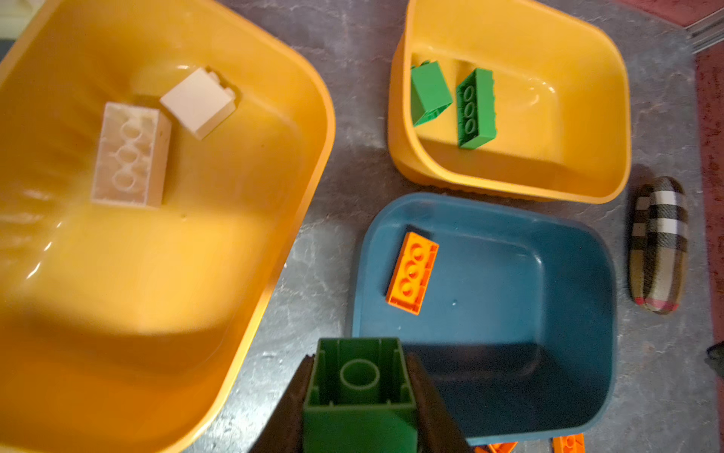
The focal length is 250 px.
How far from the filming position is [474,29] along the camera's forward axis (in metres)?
0.246

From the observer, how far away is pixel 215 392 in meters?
0.152

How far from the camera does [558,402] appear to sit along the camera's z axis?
0.761 ft

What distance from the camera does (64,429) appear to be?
133mm

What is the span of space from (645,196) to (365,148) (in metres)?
0.368

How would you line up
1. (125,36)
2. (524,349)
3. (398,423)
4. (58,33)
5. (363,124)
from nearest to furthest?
1. (398,423)
2. (58,33)
3. (125,36)
4. (363,124)
5. (524,349)

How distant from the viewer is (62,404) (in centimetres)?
14.3

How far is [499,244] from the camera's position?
0.274 meters

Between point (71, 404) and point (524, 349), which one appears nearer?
point (71, 404)

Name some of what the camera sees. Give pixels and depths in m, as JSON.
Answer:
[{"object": "green brick", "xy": [359, 396], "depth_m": 0.080}, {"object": "teal tray", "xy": [489, 208], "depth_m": 0.198}, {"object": "plaid case", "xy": [658, 242], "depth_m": 0.303}]

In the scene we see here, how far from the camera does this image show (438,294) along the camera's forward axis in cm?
25.1

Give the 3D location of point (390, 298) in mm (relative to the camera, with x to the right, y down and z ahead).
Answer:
(27, 61, 223)

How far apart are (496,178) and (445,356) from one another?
184mm

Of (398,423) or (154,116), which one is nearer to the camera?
(398,423)

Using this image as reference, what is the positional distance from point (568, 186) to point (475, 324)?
0.182 metres

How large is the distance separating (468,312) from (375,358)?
0.195 metres

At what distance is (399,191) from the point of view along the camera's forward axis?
0.251 metres

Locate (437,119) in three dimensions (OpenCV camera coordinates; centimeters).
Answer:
(8.2, -10.2, 26.3)
